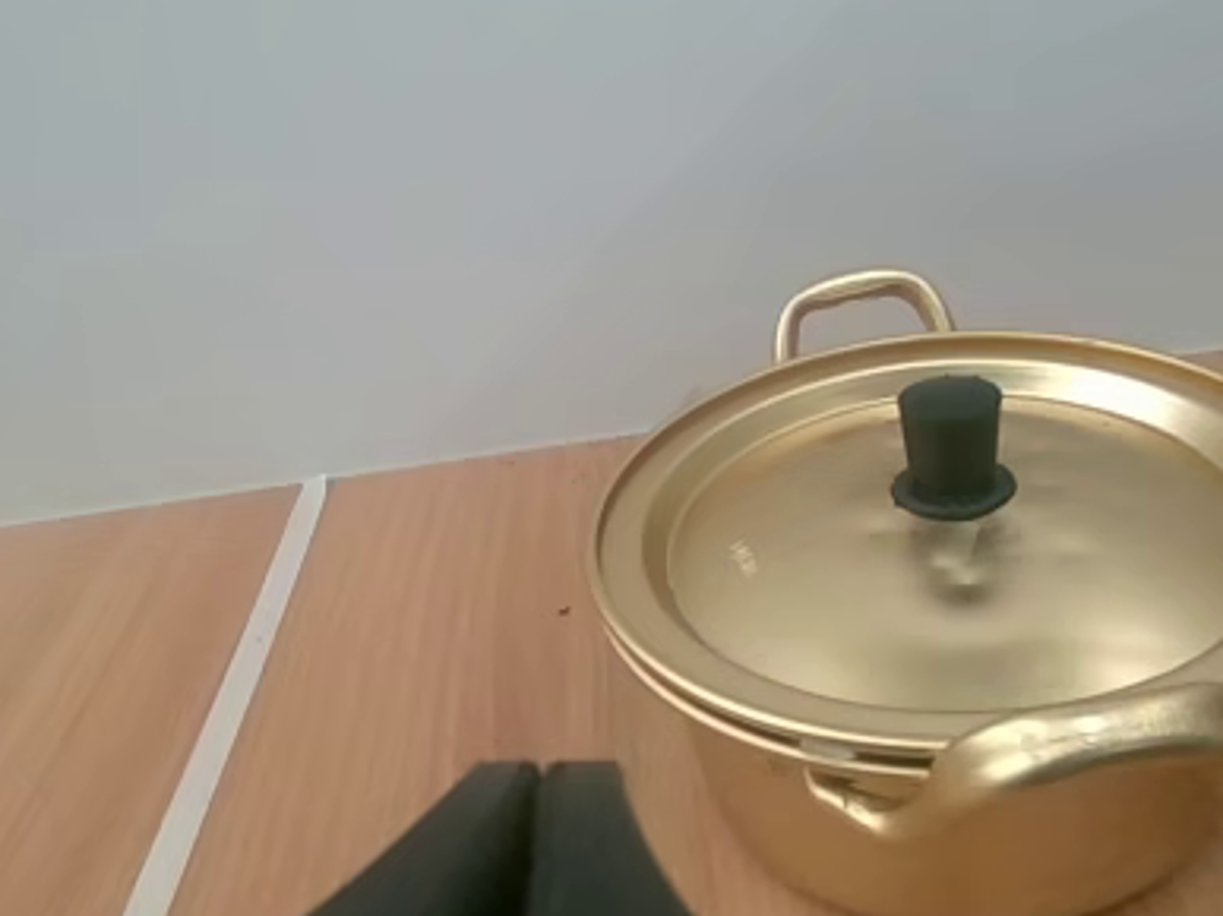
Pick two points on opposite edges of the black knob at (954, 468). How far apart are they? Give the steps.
Physical span: about 3.2 cm
Edges: (954, 377), (954, 519)
Apparent span = 519 - 377 = 142 px
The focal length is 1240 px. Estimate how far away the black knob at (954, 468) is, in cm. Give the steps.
Distance = focal length * physical span / apparent span = 1240 * 3.2 / 142 = 27.9 cm
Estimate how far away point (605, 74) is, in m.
0.42
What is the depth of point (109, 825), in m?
0.34
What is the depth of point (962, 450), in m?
0.27
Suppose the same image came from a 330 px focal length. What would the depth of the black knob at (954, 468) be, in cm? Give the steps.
Distance = focal length * physical span / apparent span = 330 * 3.2 / 142 = 7.4 cm
